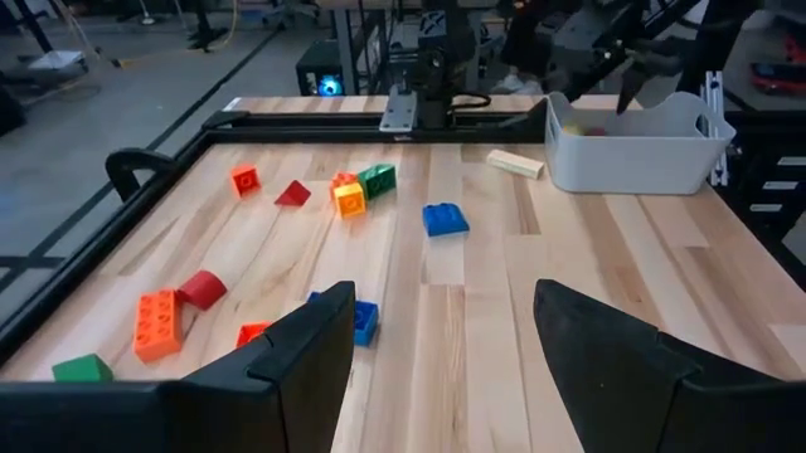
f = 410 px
From the end effector fingertips to the small green block at (85, 369) it is 0.351 metres.
The left-right offset of the red block at (203, 290) with respect to the end effector is 0.208 metres left.
The thin blue block at (443, 219) lies ahead of the gripper tips, along the gripper axis, by 0.340 metres.
The red block at (203, 290) lies ahead of the gripper tips, along the gripper axis, by 0.252 metres.
